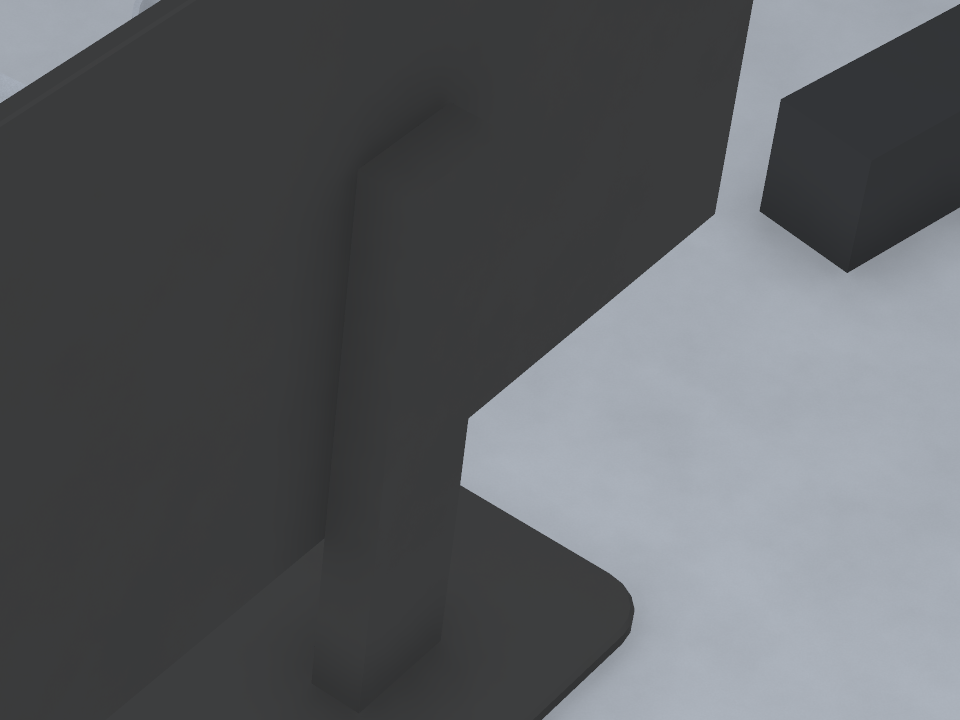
Question: Distance of the spot at (715, 518) from the lens? Report lengths in feet. Format: JSON
Answer: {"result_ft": 5.0}

Question: Need depth of the spot at (846, 254) from the camera. Report lengths in feet. Format: JSON
Answer: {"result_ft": 5.4}

Question: Tell me how far into the scene the spot at (215, 257) sits, measured from the camera. Report lengths in feet. Format: JSON
Answer: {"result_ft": 3.9}

Question: Which is farther out, the spot at (98, 100) or the spot at (882, 97)? Format: JSON
Answer: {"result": "spot at (882, 97)"}

Question: Which of the spot at (954, 475) and the spot at (113, 347) is at the greater distance from the camera? Format: JSON
Answer: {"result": "spot at (954, 475)"}

